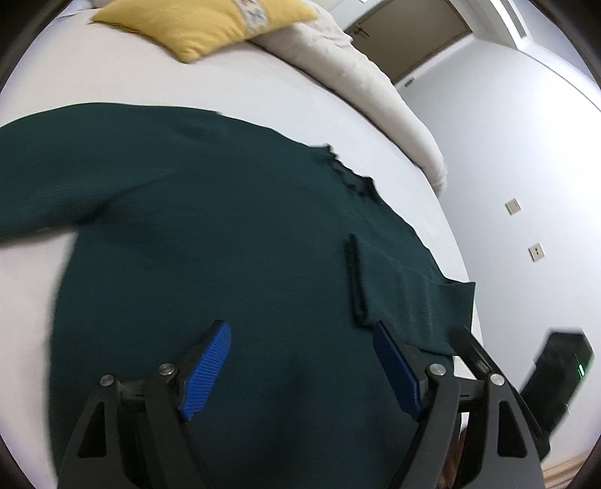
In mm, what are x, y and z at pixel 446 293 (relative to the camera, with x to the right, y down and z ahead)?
(241, 55, 316)

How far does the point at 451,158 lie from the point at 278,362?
6.332 feet

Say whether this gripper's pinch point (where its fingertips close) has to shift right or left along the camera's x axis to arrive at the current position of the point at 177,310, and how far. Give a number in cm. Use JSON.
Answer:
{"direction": "left", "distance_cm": 6.5}

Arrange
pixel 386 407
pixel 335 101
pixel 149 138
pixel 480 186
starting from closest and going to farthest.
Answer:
pixel 149 138 < pixel 386 407 < pixel 335 101 < pixel 480 186

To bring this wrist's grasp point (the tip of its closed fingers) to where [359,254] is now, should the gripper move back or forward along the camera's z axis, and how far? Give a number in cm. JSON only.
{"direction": "forward", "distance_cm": 8.6}

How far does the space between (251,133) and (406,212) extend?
32.3 cm

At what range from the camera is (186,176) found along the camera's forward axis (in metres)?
0.14

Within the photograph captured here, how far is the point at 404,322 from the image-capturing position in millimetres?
222

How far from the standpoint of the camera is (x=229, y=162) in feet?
0.56

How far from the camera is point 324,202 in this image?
227 mm

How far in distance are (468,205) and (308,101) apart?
1.43 meters

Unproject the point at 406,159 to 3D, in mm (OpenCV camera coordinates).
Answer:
(347, -324, 635)

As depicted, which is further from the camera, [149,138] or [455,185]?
[455,185]

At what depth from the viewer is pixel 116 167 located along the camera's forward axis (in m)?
0.11

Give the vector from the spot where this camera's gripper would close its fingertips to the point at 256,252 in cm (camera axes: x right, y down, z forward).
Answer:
(-2.8, -4.0, 2.4)

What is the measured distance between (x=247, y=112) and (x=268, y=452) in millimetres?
329

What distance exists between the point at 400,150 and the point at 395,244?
0.54 metres

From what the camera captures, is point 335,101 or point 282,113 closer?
point 282,113

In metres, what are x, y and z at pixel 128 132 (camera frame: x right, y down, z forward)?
(-0.133, -0.100, 0.123)

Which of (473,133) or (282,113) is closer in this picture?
(282,113)

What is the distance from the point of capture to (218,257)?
0.14 metres

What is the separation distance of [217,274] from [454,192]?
68.95 inches

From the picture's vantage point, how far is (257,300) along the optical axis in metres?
0.14

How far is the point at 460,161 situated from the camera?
131.0 centimetres

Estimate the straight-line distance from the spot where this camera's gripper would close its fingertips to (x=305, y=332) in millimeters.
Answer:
26

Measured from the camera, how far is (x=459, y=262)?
0.53 meters

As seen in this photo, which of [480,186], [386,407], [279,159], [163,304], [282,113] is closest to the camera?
[163,304]
